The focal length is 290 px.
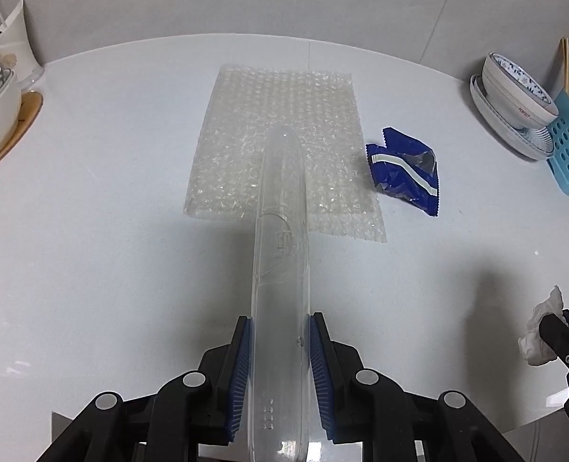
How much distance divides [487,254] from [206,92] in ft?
1.219

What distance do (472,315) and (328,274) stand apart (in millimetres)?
149

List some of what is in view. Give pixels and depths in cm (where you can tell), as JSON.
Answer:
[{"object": "bubble wrap", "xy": [237, 143], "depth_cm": 28.4}, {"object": "desk", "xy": [67, 238], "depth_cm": 22.3}, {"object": "clear plastic case", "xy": [282, 267]}]

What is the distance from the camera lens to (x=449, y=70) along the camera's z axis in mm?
409

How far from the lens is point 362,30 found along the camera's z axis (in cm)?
37.7

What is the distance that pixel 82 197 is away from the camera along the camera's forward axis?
0.801ft

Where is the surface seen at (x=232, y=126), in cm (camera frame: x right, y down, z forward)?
(-5.4, -11.2, 29.4)

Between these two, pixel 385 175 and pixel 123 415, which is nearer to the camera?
pixel 123 415

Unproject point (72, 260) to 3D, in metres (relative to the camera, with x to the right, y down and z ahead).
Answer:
(-0.194, 0.023, 0.214)

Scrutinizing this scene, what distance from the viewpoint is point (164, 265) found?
0.222m

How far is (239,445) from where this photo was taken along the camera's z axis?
16.6 centimetres

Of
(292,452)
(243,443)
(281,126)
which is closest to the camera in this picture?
(292,452)

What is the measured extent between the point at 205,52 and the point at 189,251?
32.4cm

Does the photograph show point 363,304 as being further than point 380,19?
No

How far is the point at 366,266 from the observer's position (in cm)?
23.6

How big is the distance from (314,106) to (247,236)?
185mm

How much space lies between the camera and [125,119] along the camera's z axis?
0.295m

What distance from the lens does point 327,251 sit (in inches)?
9.43
